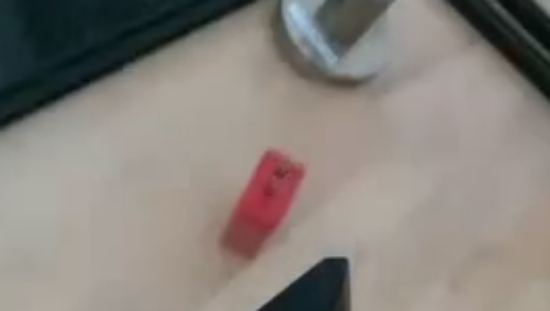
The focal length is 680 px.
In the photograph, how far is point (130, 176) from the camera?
0.437m

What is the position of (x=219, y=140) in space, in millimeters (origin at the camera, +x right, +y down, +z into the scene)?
(-35, -10, 468)

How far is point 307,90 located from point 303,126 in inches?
1.26

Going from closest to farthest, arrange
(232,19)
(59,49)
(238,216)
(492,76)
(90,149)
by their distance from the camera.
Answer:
(238,216)
(90,149)
(232,19)
(492,76)
(59,49)

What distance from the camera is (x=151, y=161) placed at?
44.6 cm

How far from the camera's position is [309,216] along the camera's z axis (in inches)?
18.01

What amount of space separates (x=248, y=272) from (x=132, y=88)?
0.146 meters

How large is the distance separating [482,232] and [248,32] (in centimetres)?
23.3

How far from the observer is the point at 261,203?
0.392 metres

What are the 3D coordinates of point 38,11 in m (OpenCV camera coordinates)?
(-0.261, -0.162, 0.817)

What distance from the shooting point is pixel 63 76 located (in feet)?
1.472

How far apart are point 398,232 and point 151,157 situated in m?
0.174

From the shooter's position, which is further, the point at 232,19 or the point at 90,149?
the point at 232,19

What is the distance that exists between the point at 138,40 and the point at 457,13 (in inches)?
11.68

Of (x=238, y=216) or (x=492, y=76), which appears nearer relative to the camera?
(x=238, y=216)

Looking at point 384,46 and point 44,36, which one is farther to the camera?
point 44,36

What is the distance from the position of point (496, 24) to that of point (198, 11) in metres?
0.277

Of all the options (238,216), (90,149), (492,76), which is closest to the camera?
(238,216)

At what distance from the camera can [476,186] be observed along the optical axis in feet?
1.681

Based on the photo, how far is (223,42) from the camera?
51.2 cm

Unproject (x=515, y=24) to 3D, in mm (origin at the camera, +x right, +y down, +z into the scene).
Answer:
(231, -127, 621)

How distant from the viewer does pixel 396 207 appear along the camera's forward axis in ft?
1.576

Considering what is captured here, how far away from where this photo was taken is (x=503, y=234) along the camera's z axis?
49.5 centimetres
